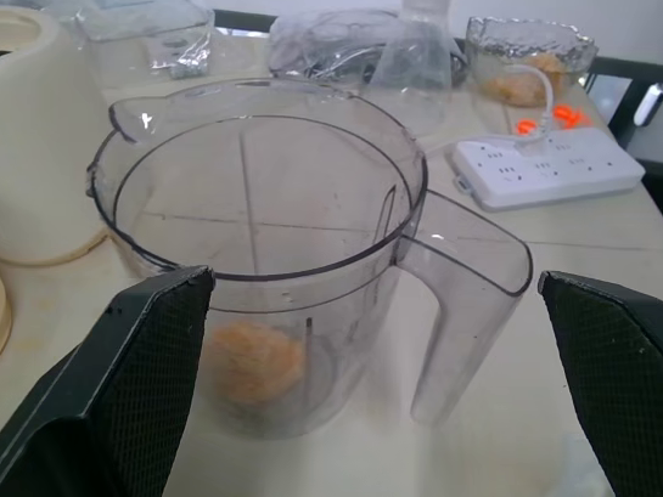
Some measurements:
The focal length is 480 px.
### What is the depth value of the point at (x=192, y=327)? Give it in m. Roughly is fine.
0.09 meters

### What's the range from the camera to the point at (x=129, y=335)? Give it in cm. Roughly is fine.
7 centimeters

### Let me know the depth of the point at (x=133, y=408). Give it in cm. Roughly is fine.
6 centimeters

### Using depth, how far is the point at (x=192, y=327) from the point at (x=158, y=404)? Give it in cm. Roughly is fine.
2 centimeters

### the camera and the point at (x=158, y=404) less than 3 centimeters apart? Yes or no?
No

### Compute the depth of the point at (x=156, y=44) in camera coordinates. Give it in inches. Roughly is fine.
23 inches

